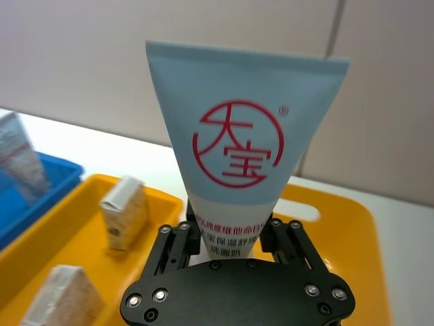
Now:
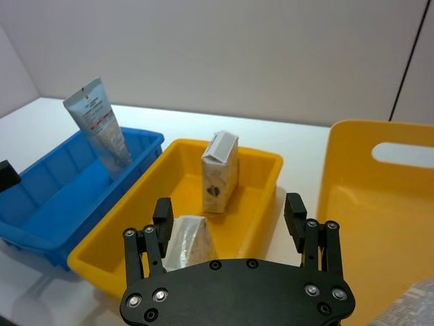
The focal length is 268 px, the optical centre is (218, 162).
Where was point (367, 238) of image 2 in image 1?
hidden
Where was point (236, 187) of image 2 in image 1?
[146, 224]
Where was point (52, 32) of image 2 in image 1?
out of view
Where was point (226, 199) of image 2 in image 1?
[129, 238]
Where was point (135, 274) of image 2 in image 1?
on the gripper
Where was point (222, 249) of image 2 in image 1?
[116, 287]
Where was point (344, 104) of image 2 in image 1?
hidden
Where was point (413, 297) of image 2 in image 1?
out of view
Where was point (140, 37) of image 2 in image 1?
[78, 62]
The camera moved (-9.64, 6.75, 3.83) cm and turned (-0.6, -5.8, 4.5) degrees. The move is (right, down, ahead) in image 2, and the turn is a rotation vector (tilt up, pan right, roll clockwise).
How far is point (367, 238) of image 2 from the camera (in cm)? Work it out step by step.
In image 1: hidden, so can't triangulate
Depth by eye ≈ 34.1 cm
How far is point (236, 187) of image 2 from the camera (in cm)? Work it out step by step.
In image 1: (146, 224)
Lens distortion: small
With the camera's turn undone = (146, 224) rotated by (0.6, 5.8, -4.5) degrees = (179, 224)
Disparity in x = 179 - 236 = -57 px
Pixels from centre = 179 - 218 = -39 px
Depth = (focal length * move right - pixels from centre * move ahead) / disparity = (268 * (-9.64) - (-39) * 3.83) / (-57) = (-2583.52 - (-149.37)) / (-57) = -2434.15 / (-57) = 42.7 cm
